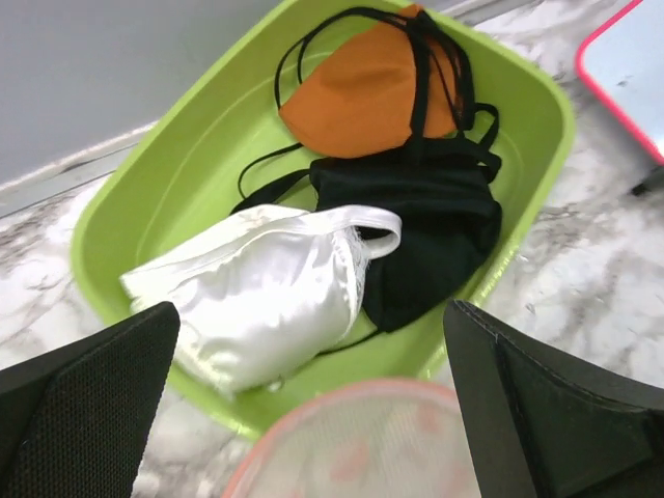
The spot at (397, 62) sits 15.3in from the camera.
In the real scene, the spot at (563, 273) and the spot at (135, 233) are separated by 14.3in, point to point.
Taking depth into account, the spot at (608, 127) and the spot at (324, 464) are 15.7in apart.
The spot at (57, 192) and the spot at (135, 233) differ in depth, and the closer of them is the spot at (135, 233).
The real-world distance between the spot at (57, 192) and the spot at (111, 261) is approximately 5.9in.
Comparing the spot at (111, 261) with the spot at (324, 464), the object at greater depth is the spot at (111, 261).
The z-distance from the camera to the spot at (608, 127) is 16.8in.
